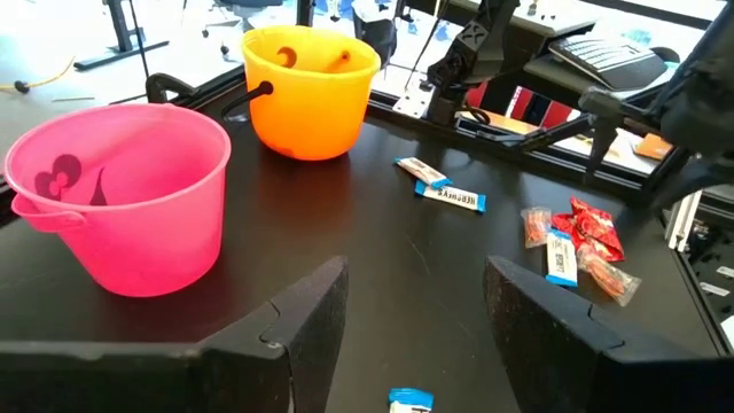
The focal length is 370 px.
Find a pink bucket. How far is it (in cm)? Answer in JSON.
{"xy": [116, 168], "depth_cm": 34.6}
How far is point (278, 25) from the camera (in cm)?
52.8
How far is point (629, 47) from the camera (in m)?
0.979
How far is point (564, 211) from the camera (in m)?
0.522
